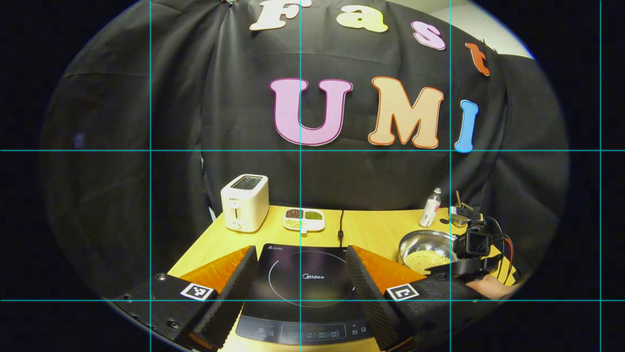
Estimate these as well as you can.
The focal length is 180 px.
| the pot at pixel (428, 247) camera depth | 46.2 centimetres |
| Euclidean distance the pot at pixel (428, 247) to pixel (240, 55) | 113.0 centimetres |
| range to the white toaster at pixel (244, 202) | 51.4 centimetres |
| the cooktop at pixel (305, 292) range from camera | 29.6 centimetres |
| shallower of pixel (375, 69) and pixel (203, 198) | pixel (375, 69) |
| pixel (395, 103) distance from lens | 59.0 centimetres |
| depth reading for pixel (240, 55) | 58.2 centimetres |
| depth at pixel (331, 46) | 54.7 centimetres |
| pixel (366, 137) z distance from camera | 64.8 centimetres |
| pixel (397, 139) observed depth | 64.4 centimetres |
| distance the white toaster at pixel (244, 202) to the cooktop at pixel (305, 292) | 34.2 centimetres |
